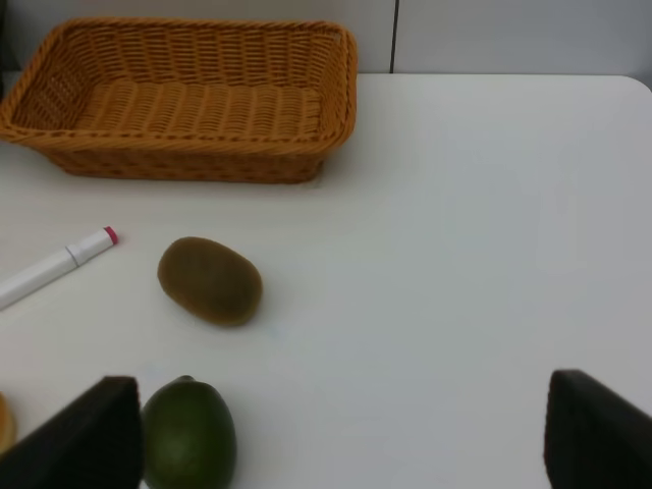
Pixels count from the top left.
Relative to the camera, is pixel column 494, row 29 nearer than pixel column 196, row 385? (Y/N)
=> N.
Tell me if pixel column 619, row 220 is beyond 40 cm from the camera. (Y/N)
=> Y.
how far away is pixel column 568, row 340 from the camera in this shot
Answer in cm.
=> 44.7 cm.
